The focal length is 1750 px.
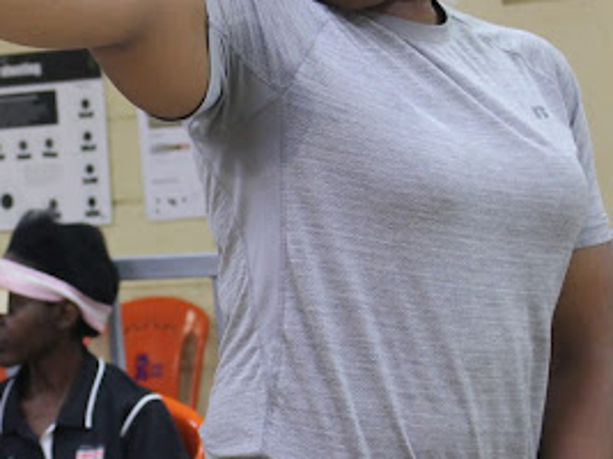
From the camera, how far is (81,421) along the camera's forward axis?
322 centimetres

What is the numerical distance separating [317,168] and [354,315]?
137mm

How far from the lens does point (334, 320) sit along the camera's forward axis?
1604mm

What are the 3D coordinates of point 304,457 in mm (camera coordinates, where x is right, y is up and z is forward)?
(-3, -208, 1607)

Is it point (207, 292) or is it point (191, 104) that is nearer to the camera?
point (191, 104)

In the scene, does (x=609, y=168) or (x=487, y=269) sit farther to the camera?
(x=609, y=168)

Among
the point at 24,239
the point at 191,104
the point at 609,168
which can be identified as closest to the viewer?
the point at 191,104

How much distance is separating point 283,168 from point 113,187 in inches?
140

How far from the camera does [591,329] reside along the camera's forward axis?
1.94 meters

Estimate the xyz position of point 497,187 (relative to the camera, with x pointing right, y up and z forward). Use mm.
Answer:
(176, 40, 1662)

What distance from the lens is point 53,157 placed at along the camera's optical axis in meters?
5.16

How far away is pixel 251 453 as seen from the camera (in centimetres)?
162

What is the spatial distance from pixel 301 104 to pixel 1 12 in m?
0.31

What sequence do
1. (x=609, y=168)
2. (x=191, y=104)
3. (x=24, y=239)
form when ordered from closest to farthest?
(x=191, y=104) < (x=24, y=239) < (x=609, y=168)

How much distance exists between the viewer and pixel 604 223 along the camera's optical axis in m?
1.93

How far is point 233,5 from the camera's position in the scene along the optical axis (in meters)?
1.58

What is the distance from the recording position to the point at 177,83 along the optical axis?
153 cm

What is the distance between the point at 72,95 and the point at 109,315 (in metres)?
1.80

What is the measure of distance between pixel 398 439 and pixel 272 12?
41cm

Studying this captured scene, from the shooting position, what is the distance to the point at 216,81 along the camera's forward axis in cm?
155

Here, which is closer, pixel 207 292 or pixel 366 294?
pixel 366 294

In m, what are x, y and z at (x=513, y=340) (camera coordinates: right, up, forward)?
(0.19, -0.11, 1.69)

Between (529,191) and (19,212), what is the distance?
3656mm
